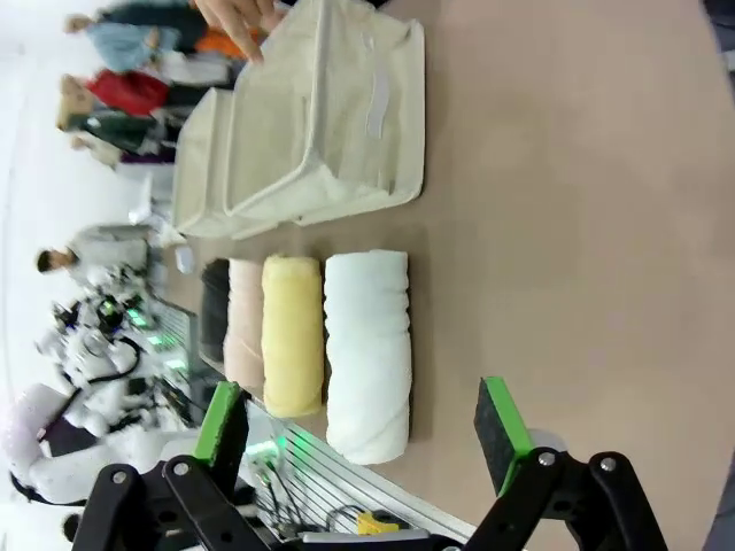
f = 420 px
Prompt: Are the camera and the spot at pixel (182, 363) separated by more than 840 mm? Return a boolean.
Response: true

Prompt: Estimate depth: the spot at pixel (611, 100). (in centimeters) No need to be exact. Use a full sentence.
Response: Looking through the camera, the spot at pixel (611, 100) is about 25 cm away.

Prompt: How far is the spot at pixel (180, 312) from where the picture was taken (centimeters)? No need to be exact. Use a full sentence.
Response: The estimated depth of the spot at pixel (180, 312) from the camera is 220 cm.

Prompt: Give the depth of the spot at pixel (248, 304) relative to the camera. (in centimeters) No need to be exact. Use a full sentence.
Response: The distance from the camera to the spot at pixel (248, 304) is 66 cm.

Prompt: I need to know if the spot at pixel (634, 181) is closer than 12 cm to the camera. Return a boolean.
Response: false

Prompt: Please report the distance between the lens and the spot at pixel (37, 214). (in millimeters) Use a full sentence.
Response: From the viewpoint of this photo, the spot at pixel (37, 214) is 3521 mm away.

